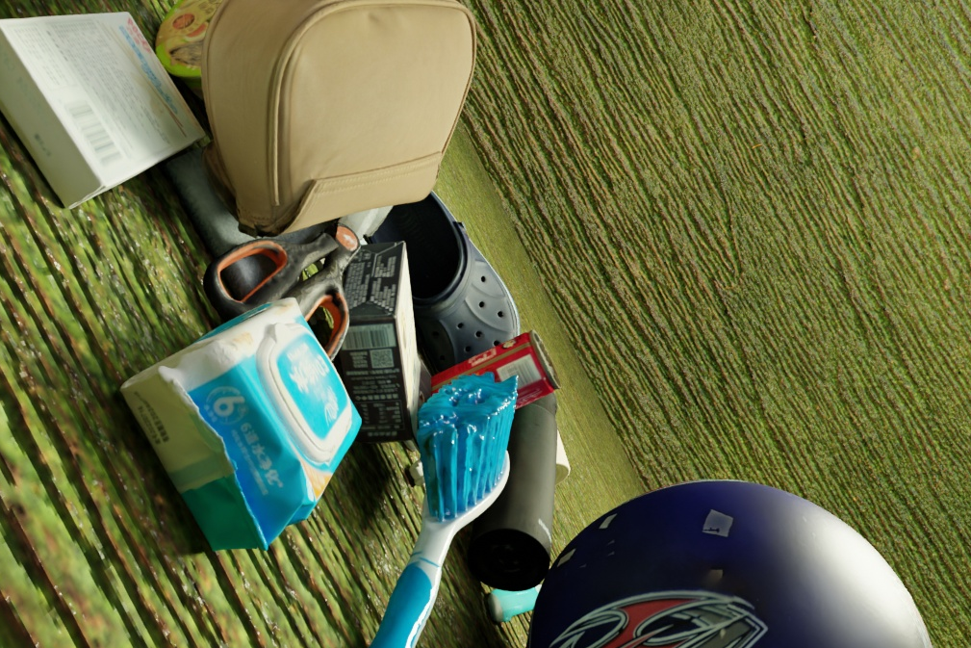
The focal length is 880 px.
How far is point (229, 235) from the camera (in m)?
0.567
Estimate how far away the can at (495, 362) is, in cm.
72.1
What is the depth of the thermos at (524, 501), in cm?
81.6
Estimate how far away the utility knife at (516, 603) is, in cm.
81.9
